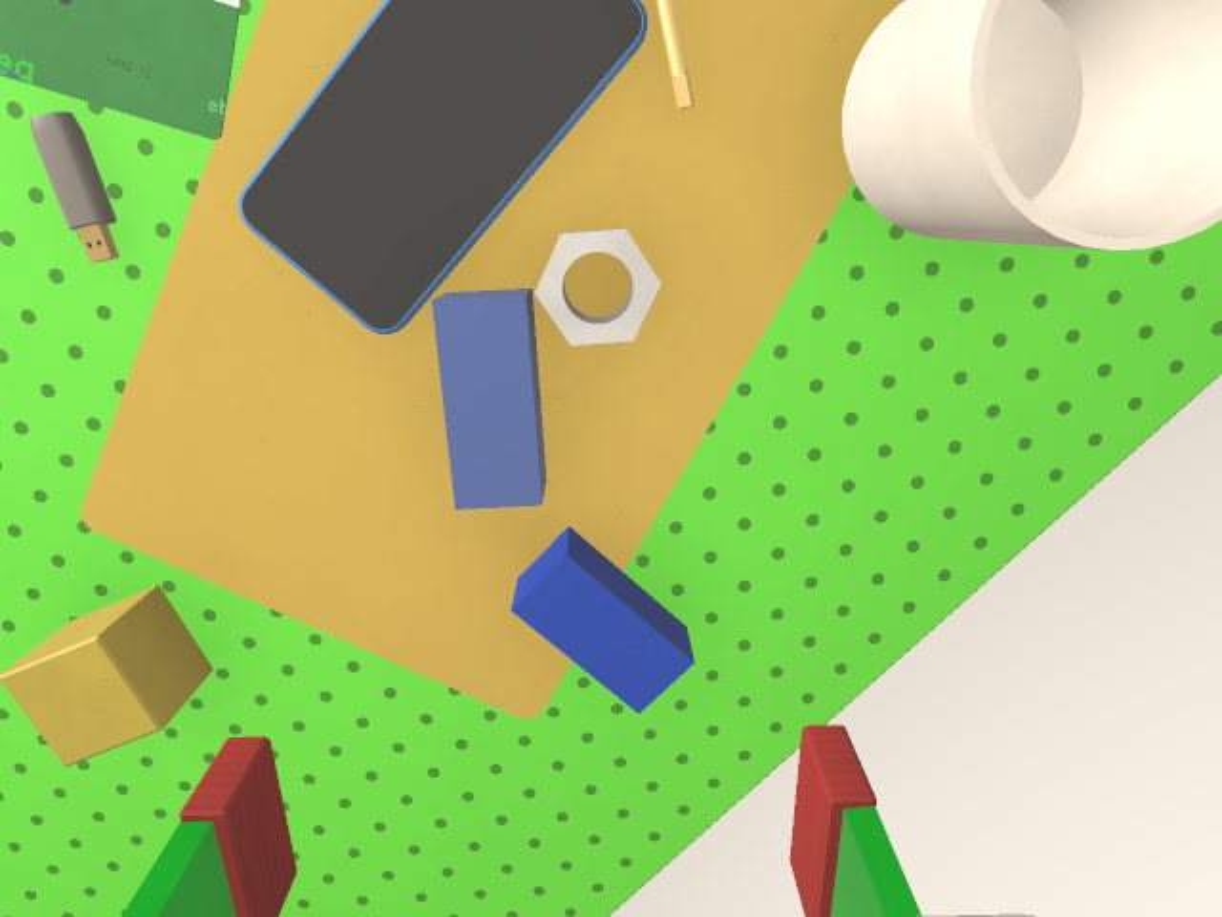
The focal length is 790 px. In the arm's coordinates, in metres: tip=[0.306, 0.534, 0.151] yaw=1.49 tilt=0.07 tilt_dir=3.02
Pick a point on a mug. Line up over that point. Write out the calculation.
Mug: at (1056, 115)
Spot straight below the gripper: (575, 438)
Gap right in the picture ≈ 0.172 m
Gap up in the picture ≈ 0.115 m
Picture right, in the arm's axes = (cos(yaw), sin(yaw)) = (cos(1.49), sin(1.49)) = (0.081, 0.997)
Picture up, in the arm's axes = (-sin(yaw), cos(yaw)) = (-0.997, 0.081)
Move = gap right · picture right + gap up · picture up = 0.172 · (0.081, 0.997) + 0.115 · (-0.997, 0.081) = (-0.101, 0.181) m
Target = tip + move = (0.306, 0.534) + (-0.101, 0.181) = (0.205, 0.715) m
Length of the move = √((-0.101)² + 0.181²) = 0.207 m
Lined up already (within 0.02 m)? 0.207 ≥ 0.02, so no
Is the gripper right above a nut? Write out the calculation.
Nut: at (606, 323)
Spot straight below the gripper: (575, 438)
Gap right in the picture ≈ 0.013 m
Gap up in the picture ≈ 0.047 m
Picture right, in the arm's axes = (cos(yaw), sin(yaw)) = (cos(1.49), sin(1.49)) = (0.081, 0.997)
Picture up, in the arm's axes = (-sin(yaw), cos(yaw)) = (-0.997, 0.081)
Move = gap right · picture right + gap up · picture up = 0.013 · (0.081, 0.997) + 0.047 · (-0.997, 0.081) = (-0.046, 0.017) m
Target = tip + move = (0.306, 0.534) + (-0.046, 0.017) = (0.260, 0.551) m
Length of the move = √((-0.046)² + 0.017²) = 0.049 m
Lined up (within 0.02 m)? 0.049 ≥ 0.02, so no
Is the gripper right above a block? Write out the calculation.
Block: at (491, 398)
Spot straight below the gripper: (575, 438)
Gap right in the picture ≈ -0.027 m
Gap up in the picture ≈ 0.024 m
Picture right, in the arm's axes = (cos(yaw), sin(yaw)) = (cos(1.49), sin(1.49)) = (0.081, 0.997)
Picture up, in the arm's axes = (-sin(yaw), cos(yaw)) = (-0.997, 0.081)
Move = gap right · picture right + gap up · picture up = -0.027 · (0.081, 0.997) + 0.024 · (-0.997, 0.081) = (-0.026, -0.025) m
Target = tip + move = (0.306, 0.534) + (-0.026, -0.025) = (0.280, 0.509) m
Length of the move = √((-0.026)² + (-0.025)²) = 0.036 m
Lined up (within 0.02 m)? 0.036 ≥ 0.02, so no
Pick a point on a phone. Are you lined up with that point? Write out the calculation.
Phone: at (430, 140)
Spot straight below the gripper: (575, 438)
Gap right in the picture ≈ -0.046 m
Gap up in the picture ≈ 0.110 m
Picture right, in the arm's axes = (cos(yaw), sin(yaw)) = (cos(1.49), sin(1.49)) = (0.081, 0.997)
Picture up, in the arm's axes = (-sin(yaw), cos(yaw)) = (-0.997, 0.081)
Move = gap right · picture right + gap up · picture up = -0.046 · (0.081, 0.997) + 0.110 · (-0.997, 0.081) = (-0.113, -0.037) m
Target = tip + move = (0.306, 0.534) + (-0.113, -0.037) = (0.193, 0.497) m
Length of the move = √((-0.113)² + (-0.037)²) = 0.119 m
Lined up (within 0.02 m)? 0.119 ≥ 0.02, so no
